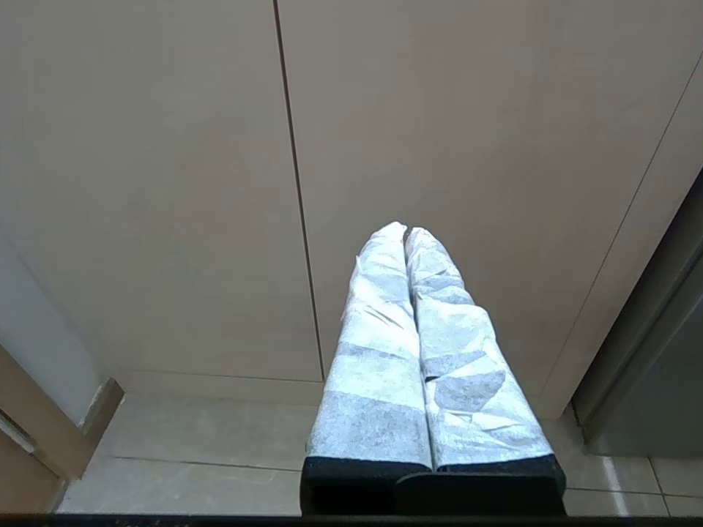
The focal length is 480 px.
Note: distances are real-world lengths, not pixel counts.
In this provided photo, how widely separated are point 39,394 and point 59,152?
0.464 meters

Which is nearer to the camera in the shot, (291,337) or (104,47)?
(104,47)

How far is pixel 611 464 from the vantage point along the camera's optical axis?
98.2 centimetres

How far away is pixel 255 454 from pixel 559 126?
33.33 inches

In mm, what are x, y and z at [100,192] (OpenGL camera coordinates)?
(-354, 100, -684)

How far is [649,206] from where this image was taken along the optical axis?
2.085 feet

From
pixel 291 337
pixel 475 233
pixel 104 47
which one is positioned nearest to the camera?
pixel 104 47

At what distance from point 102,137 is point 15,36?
0.433 ft

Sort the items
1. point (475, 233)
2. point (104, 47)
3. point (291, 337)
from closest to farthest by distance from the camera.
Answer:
point (104, 47)
point (475, 233)
point (291, 337)

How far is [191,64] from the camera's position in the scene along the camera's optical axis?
54.1 cm

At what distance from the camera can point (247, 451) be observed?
1.017 meters

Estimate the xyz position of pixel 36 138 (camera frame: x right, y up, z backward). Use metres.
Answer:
(-0.404, 0.161, -0.624)

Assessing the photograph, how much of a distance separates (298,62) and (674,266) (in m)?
0.586

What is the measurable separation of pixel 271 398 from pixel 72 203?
589 mm

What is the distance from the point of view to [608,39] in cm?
48.9

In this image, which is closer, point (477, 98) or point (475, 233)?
point (477, 98)

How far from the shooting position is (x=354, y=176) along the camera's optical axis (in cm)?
63.7

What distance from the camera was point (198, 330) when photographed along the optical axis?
2.995 feet

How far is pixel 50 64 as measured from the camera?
55.2cm

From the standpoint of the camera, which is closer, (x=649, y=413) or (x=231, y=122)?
(x=231, y=122)

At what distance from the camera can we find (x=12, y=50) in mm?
542

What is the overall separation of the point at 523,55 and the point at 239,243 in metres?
0.464

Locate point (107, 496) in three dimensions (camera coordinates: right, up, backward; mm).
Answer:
(-494, -471, -973)
